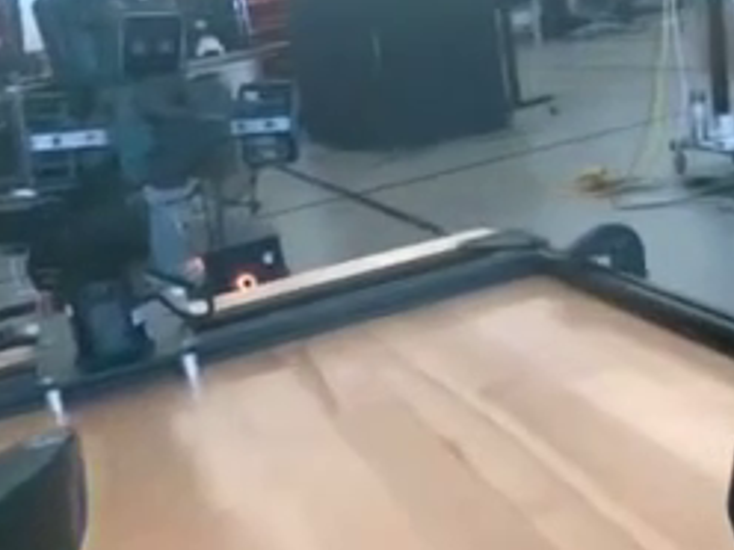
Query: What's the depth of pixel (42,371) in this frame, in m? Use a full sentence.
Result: Relative to the camera, pixel (42,371) sits at a depth of 0.74 metres.
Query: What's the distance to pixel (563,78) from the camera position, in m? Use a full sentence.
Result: Pixel (563,78) has a depth from the camera of 4.91 metres.
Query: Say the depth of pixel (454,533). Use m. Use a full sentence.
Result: Pixel (454,533) sits 0.47 metres from the camera.
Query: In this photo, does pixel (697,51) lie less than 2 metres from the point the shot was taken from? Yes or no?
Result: no
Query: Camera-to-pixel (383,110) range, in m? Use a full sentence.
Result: The camera sees pixel (383,110) at a depth of 4.71 metres.
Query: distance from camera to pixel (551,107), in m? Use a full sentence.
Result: In this image, the depth of pixel (551,107) is roughly 4.91 metres.
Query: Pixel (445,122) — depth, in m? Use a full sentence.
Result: The distance between the lens and pixel (445,122) is 4.80 metres.
